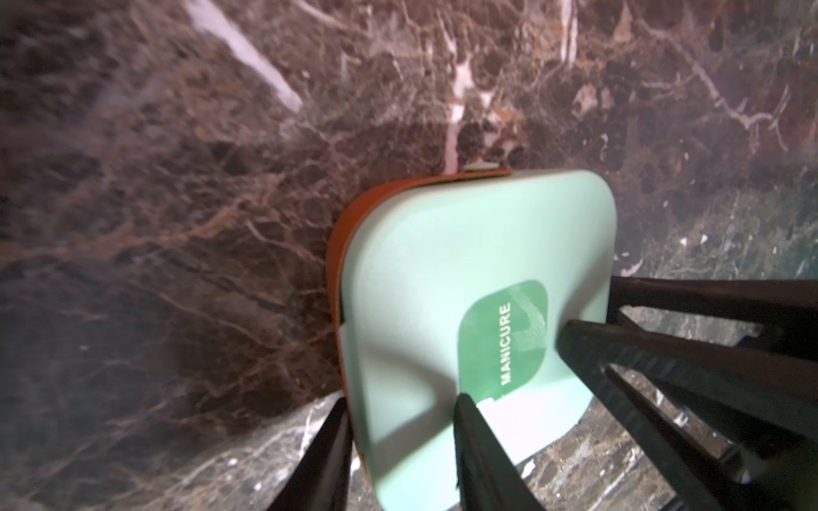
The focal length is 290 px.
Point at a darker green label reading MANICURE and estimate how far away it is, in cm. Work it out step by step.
Position in the image: (504, 337)
Edge pixels: (500, 398), (504, 288)
Size in pixels = sqrt((504 - 500)**2 + (398 - 288)**2) = 110 px
Actual size ~ 3.6 cm
Distance from the camera = focal length * actual size / size in pixels = 290 * 3.6 / 110 = 9.5 cm
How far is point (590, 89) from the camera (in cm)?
12.6
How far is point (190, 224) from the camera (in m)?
0.07
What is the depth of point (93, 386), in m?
0.07
